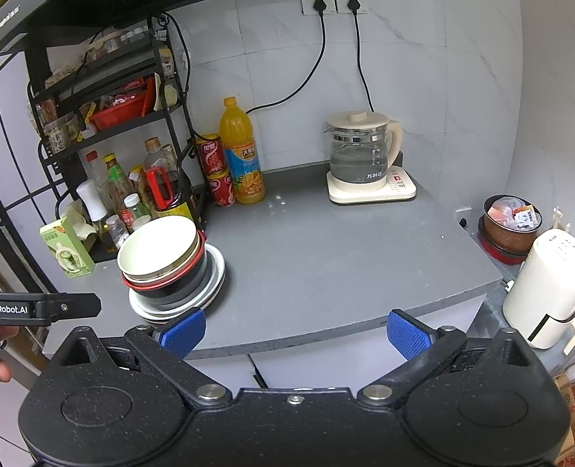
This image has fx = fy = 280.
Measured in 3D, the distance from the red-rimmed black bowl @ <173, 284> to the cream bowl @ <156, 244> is 4.4 inches.
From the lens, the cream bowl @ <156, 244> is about 19.0 inches away.
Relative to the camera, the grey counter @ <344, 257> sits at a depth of 21.1 inches.
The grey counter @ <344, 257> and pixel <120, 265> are 16.0 inches apart.
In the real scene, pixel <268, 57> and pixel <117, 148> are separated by 19.1 inches, point to point.
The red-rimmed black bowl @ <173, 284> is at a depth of 16.2 inches.
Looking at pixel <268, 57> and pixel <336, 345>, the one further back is pixel <268, 57>.
